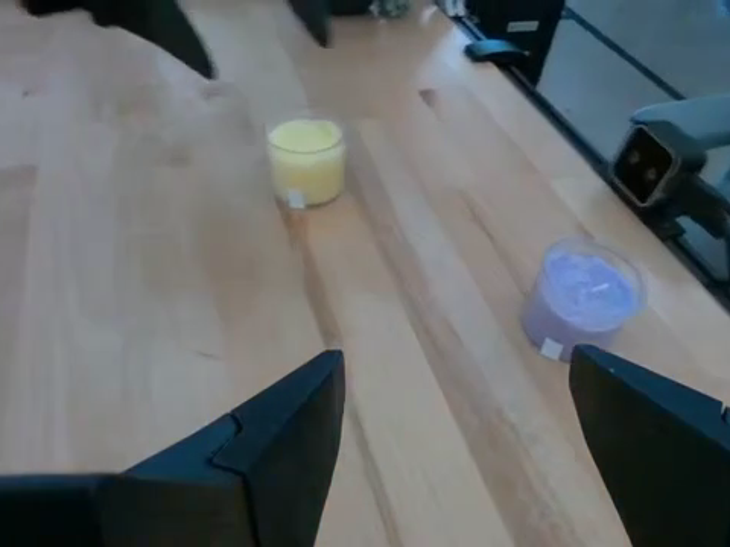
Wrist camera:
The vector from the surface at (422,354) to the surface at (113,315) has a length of 0.16m.
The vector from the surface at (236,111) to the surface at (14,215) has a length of 0.16m.
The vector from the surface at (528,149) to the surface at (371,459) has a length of 0.27m.
